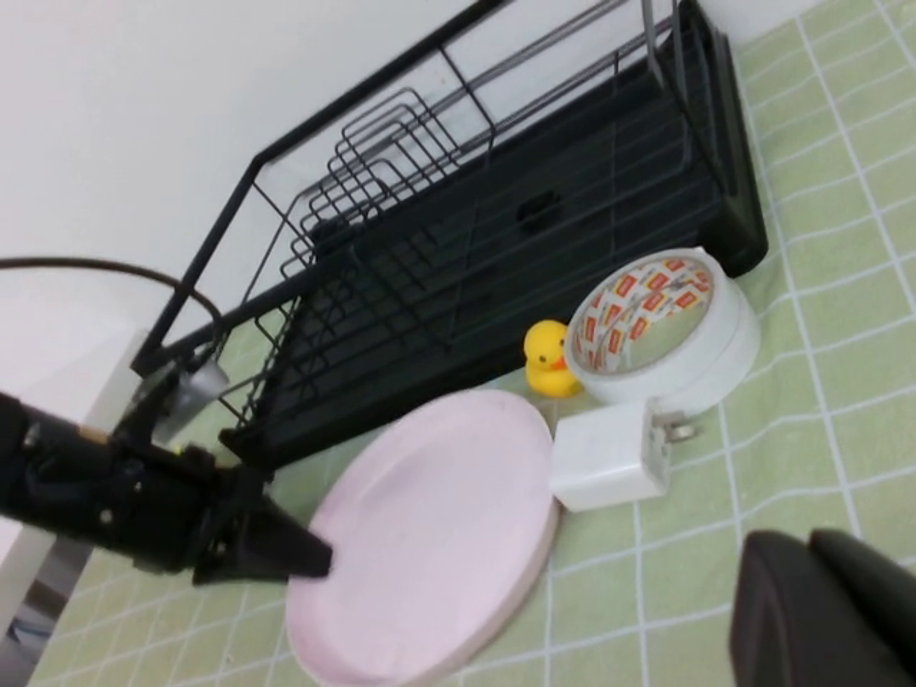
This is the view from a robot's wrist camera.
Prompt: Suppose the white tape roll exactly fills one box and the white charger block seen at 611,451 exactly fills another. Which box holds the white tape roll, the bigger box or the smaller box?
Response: the bigger box

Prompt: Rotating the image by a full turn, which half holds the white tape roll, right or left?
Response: right

